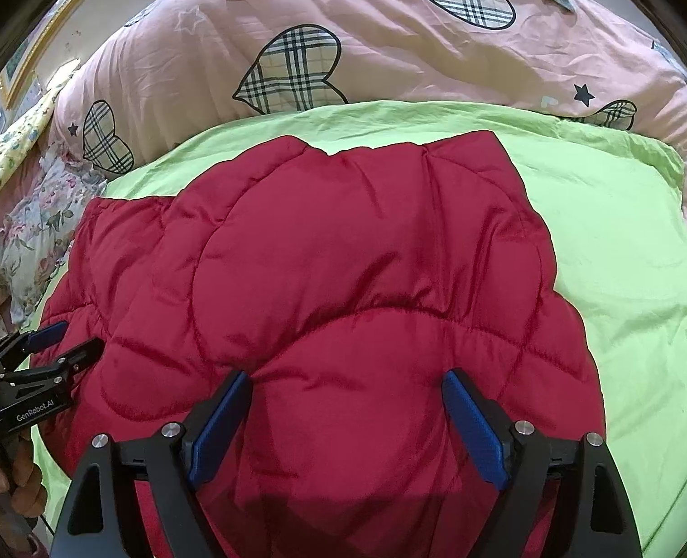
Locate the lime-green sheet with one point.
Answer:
(611, 240)

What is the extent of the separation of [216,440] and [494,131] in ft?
1.510

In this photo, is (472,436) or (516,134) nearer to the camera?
(472,436)

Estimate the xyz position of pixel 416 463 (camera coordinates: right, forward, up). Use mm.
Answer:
(27, 83, -67)

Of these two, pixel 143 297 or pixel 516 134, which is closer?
pixel 143 297

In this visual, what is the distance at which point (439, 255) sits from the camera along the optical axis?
120 millimetres

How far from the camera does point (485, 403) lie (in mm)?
77

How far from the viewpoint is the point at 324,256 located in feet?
0.391

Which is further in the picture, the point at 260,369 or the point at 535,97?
the point at 535,97

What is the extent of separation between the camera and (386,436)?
8.8 cm

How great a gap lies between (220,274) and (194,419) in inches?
2.93

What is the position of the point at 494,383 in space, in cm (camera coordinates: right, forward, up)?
(6.1, 9.4, -4.2)

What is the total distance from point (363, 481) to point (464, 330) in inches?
2.86

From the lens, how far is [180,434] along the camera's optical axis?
6.1cm

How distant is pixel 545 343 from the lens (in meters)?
0.093

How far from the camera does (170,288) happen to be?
134mm

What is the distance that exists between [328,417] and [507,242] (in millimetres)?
112

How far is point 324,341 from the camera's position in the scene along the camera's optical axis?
108 mm
